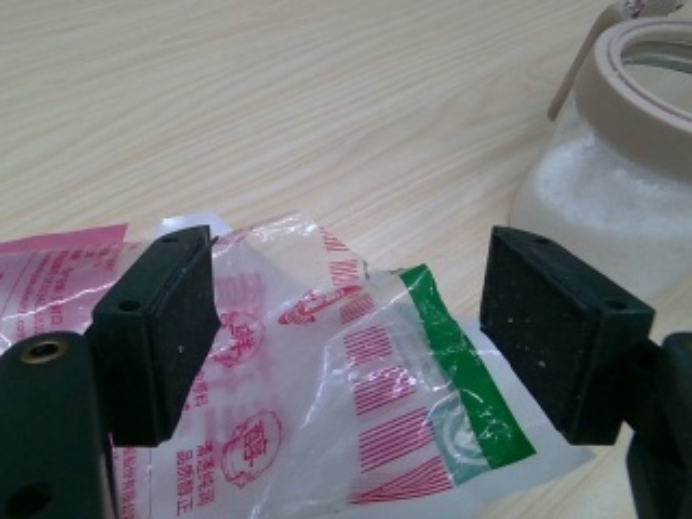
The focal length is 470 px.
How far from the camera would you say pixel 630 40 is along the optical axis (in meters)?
0.181

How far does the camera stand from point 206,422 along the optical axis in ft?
0.437

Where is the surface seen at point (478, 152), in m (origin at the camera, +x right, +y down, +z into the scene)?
(0.077, -0.062, 0.276)

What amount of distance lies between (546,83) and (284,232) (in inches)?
9.66

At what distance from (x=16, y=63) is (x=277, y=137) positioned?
0.640 ft

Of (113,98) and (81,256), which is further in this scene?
(113,98)

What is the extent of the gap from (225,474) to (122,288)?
6.5 cm

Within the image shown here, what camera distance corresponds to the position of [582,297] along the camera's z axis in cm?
7.6

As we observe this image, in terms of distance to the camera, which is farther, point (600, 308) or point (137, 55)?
point (137, 55)

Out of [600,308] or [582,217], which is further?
[582,217]

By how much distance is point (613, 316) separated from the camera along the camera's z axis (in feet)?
0.233

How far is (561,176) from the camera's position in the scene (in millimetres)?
195

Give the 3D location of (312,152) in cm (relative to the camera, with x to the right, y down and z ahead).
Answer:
(-1.9, -6.1, 26.7)

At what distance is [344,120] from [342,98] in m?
0.022

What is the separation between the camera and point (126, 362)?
0.069 meters

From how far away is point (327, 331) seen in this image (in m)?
0.135

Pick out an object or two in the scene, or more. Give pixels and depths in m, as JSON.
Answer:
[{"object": "crumpled red-printed plastic bag", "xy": [295, 366], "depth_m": 0.133}]

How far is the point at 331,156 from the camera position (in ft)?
0.872
